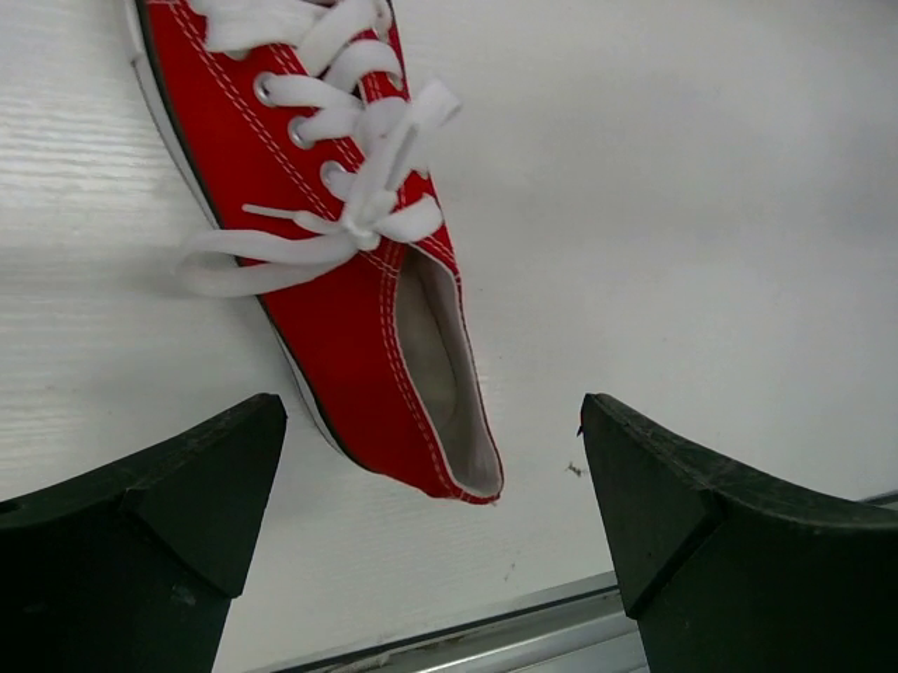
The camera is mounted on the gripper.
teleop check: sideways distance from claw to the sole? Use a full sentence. Centering the tool tip on the sole calls for a sideways translation of 93 millimetres to the left.
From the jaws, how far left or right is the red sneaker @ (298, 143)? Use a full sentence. The lateral shift required before the jaws line up with the red sneaker is 42 millimetres to the left.
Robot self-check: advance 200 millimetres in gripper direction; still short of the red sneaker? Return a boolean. False
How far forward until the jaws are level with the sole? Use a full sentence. The axial distance from the jaws to the sole is 97 millimetres.
